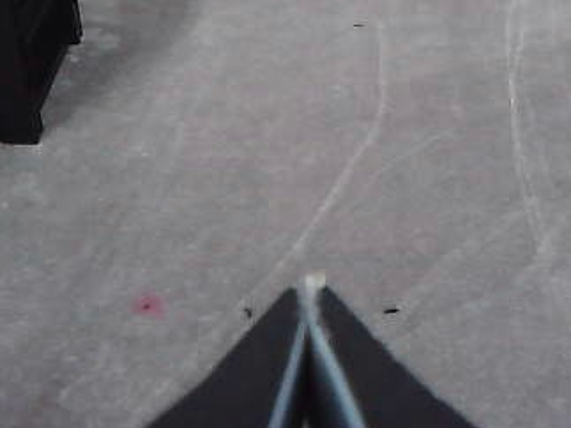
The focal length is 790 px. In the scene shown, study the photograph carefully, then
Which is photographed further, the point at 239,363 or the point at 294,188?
the point at 294,188

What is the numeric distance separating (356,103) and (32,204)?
16.9 centimetres

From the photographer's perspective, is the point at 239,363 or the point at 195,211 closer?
the point at 239,363

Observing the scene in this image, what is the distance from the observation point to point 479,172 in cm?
36.4

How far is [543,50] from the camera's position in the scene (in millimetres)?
459

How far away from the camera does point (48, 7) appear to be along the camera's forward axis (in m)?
0.411

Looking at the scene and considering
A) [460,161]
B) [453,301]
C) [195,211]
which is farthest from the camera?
[460,161]

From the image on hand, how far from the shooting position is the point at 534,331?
28.7 centimetres

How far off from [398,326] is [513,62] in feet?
0.727

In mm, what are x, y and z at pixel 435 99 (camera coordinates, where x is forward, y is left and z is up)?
(415, -79, 60)

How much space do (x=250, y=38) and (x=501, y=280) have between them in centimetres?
23.4

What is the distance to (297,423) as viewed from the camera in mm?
113

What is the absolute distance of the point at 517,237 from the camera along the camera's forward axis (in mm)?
327

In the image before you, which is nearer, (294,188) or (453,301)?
(453,301)

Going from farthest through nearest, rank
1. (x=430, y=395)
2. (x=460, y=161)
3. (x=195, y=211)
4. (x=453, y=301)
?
(x=460, y=161)
(x=195, y=211)
(x=453, y=301)
(x=430, y=395)

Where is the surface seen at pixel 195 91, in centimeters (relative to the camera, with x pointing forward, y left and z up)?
(42.3, 4.8, 6.6)

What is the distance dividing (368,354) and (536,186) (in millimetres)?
271

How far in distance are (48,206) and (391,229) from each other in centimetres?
14.6

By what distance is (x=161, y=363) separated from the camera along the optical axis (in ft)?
0.906

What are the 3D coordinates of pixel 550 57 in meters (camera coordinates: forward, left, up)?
(0.453, -0.154, 0.091)

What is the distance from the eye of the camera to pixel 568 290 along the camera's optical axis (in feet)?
0.995

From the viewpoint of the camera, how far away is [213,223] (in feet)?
1.099

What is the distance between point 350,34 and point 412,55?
0.044m
